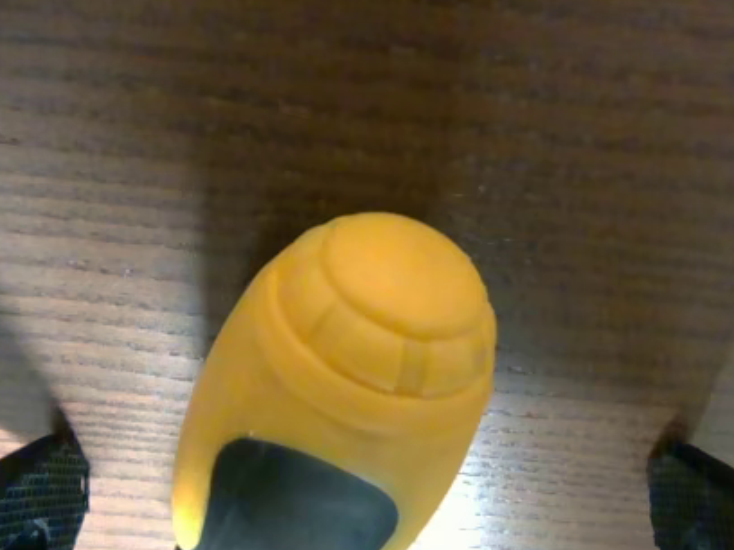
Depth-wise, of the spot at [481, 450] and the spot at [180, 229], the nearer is the spot at [180, 229].
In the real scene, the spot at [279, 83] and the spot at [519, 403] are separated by 5.9 centimeters, point to point.
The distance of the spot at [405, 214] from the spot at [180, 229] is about 2.9 centimeters.
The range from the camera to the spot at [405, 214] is 7.2 centimeters.
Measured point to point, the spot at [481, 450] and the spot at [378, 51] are 6.6 centimeters apart.
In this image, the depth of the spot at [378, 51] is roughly 6.2 centimeters.
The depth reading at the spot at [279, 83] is 6.4 centimeters.
